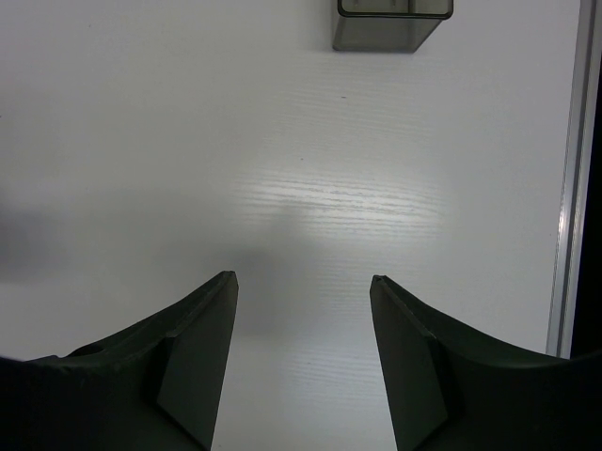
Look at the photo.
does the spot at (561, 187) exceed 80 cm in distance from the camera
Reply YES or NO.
NO
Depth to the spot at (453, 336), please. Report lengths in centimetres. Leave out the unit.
8.4
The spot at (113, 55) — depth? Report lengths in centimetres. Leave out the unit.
30.1
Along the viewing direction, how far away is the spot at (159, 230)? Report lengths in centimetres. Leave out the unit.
30.9
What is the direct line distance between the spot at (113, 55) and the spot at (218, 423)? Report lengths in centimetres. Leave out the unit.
32.3
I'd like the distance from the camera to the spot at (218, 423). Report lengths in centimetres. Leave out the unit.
31.9
